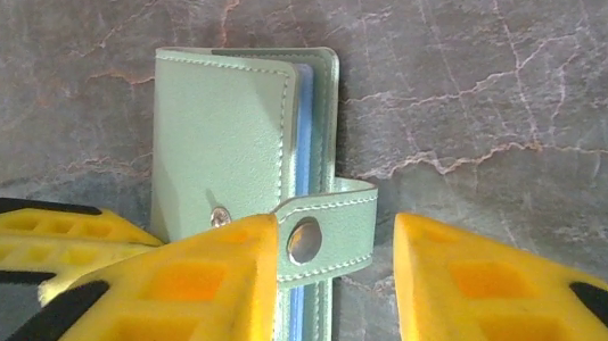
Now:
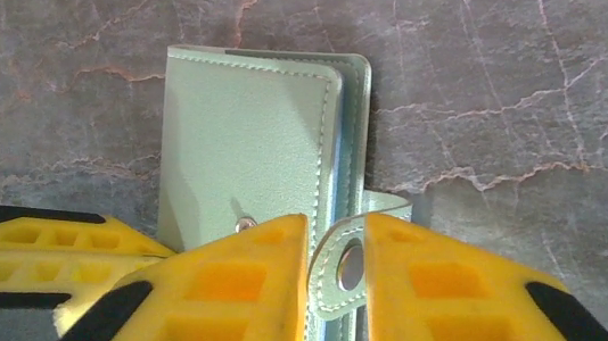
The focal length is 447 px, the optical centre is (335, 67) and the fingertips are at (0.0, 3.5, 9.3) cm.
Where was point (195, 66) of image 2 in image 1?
[177, 66]
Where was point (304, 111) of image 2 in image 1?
[267, 106]
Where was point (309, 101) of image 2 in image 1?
[271, 96]
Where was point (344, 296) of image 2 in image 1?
[297, 269]
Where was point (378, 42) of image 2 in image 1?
[346, 35]
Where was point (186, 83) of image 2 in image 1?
[170, 83]
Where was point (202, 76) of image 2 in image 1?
[182, 76]
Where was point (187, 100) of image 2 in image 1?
[171, 99]
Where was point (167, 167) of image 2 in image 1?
[156, 163]
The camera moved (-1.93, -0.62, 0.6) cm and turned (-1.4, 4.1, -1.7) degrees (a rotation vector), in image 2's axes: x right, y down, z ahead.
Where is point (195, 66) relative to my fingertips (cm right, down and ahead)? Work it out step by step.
Match in image 1: (177, 66)
Lens distortion: small
Without the rotation = (177, 66) rotated by (1.4, -4.1, 1.7) degrees = (140, 50)
Parallax in x = 140 − 195 = -55 px
Pixels from centre = 140 − 335 = -195 px
Depth = (focal length × move right − pixels from centre × move ahead) / parallax = (447 × (-1.93) − (-195) × 0.6) / (-55) = (-862.71 − (-117)) / (-55) = -745.71 / (-55) = 13.6 cm
Right of the camera = (x − centre x) × depth / focal length = (195 − 335) × 13.6 / 447 = -4.3 cm
Down from the camera = (y − centre y) × depth / focal length = (66 − 67) × 13.6 / 447 = 0.0 cm
Offset = (right, down, depth) − fingertips = (-4.3, 0.0, 13.6) − (0.0, 3.5, 9.3) = (-4.3, -3.5, 4.3) cm
Between the fingers? no
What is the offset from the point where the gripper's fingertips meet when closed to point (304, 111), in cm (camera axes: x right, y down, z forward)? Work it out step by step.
Match in image 1: (267, 106)
Lens distortion: small
Without the rotation = (267, 106) rotated by (1.4, -4.1, 1.7) degrees = (233, 93)
Parallax in x = 233 − 304 = -71 px
Pixels from centre = 233 − 335 = -102 px
Depth = (focal length × move right − pixels from centre × move ahead) / parallax = (447 × (-1.93) − (-102) × 0.6) / (-71) = (-862.71 − (-61.2)) / (-71) = -801.51 / (-71) = 11.3 cm
Right of the camera = (x − centre x) × depth / focal length = (304 − 335) × 11.3 / 447 = -0.8 cm
Down from the camera = (y − centre y) × depth / focal length = (111 − 67) × 11.3 / 447 = 1.1 cm
Offset = (right, down, depth) − fingertips = (-0.8, 1.1, 11.3) − (0.0, 3.5, 9.3) = (-0.8, -2.4, 2.0) cm
Between the fingers? no
